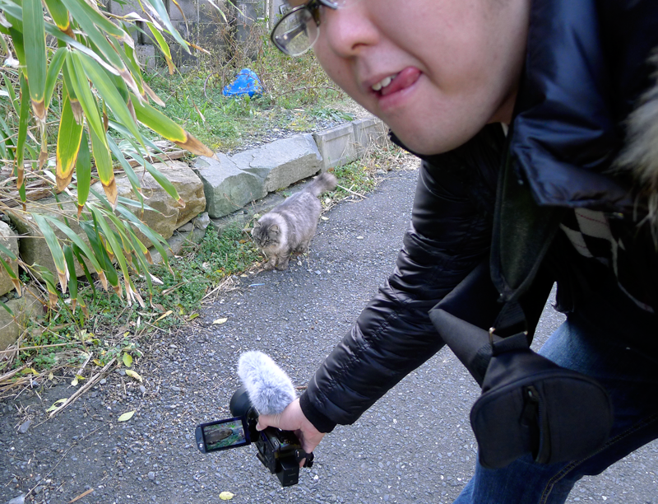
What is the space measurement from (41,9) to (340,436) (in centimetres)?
215

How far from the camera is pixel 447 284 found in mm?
1465

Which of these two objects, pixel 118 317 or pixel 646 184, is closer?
pixel 646 184

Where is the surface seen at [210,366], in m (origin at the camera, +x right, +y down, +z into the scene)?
(-0.69, 0.67, 2.94)

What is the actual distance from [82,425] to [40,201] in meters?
1.32

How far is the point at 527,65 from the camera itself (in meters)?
0.78

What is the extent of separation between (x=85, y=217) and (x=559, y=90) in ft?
8.17

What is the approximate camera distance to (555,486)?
1287 millimetres

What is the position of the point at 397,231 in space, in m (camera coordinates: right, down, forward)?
(0.62, -0.19, 4.52)

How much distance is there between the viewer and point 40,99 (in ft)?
4.85

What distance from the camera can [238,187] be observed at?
13.7 ft

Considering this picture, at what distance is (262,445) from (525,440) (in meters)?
0.98

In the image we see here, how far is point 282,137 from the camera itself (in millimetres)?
4926

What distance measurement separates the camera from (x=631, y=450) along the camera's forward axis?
4.16ft

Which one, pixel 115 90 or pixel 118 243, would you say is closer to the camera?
pixel 115 90

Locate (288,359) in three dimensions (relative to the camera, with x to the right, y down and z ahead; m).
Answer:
(-0.24, 0.64, 3.02)

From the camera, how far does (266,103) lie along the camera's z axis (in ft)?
18.6

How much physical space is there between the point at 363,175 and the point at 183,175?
2.22 m

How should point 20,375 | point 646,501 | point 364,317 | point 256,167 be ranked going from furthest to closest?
1. point 256,167
2. point 20,375
3. point 646,501
4. point 364,317

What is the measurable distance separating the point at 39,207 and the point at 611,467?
122 inches

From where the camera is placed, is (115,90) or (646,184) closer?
(646,184)

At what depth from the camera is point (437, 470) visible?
2.38 metres

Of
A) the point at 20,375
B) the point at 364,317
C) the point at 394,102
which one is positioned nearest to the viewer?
the point at 394,102
